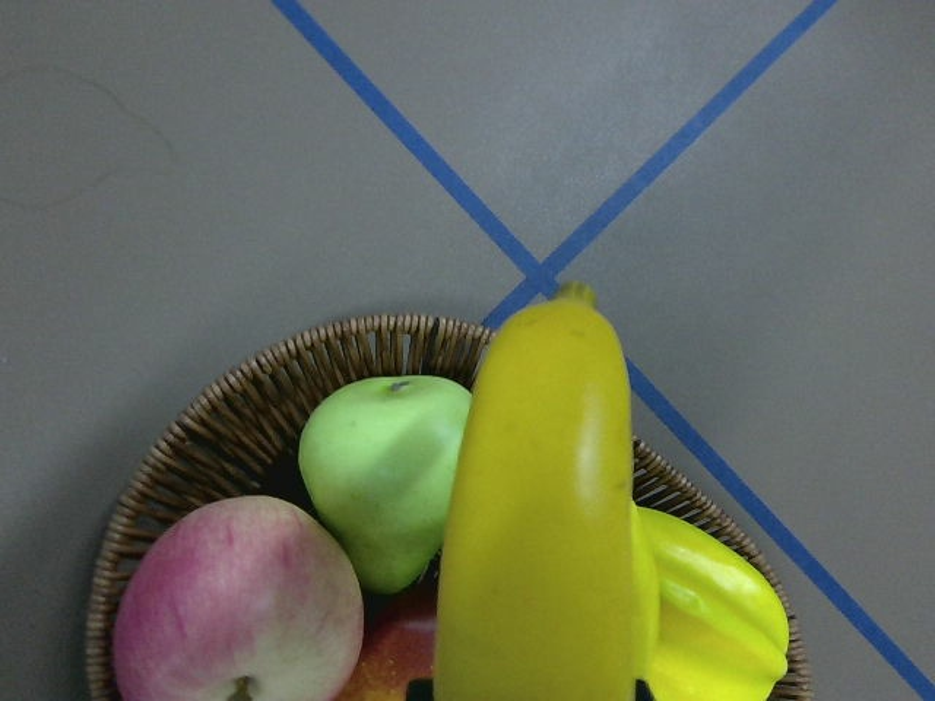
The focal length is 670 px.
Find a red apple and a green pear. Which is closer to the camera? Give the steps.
Red apple: pixel (244, 602), depth ≈ 21.5 cm
Green pear: pixel (382, 441), depth ≈ 24.9 cm
Depths: 21.5 < 24.9
Closer: red apple
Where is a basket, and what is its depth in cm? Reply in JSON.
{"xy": [231, 444], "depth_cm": 28.0}
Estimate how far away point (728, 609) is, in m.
0.26
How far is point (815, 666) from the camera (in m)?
0.35
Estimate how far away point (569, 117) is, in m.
0.36
